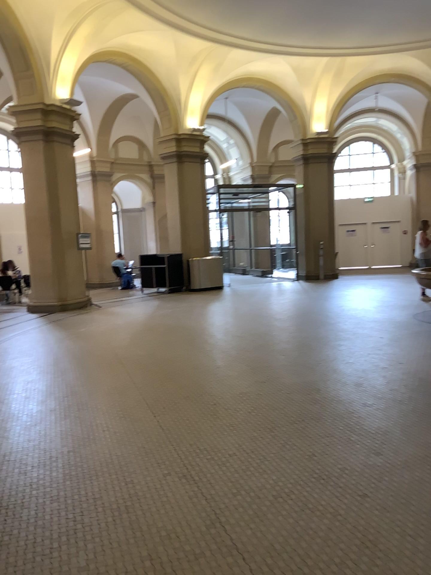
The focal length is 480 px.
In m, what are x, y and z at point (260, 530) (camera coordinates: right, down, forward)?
(0.22, 1.20, 2.36)

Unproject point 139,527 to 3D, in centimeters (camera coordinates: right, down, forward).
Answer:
(-39, 123, 242)

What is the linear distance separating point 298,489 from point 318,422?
3.37 ft

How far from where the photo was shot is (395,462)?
9.82 feet

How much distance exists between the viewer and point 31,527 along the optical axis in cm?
247

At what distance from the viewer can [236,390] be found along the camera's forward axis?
4.52 metres

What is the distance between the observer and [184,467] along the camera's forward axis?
3047 mm

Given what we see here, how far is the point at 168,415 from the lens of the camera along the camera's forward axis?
3977mm

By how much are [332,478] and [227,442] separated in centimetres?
83

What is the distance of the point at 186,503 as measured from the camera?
2.63 meters

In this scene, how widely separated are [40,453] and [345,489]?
2074 millimetres

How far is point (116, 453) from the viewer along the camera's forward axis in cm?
330

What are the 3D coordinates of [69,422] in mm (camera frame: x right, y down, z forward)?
(-1208, 1122, 3934)

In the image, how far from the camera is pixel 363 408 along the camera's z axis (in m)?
3.92

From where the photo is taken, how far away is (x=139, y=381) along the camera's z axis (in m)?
4.95
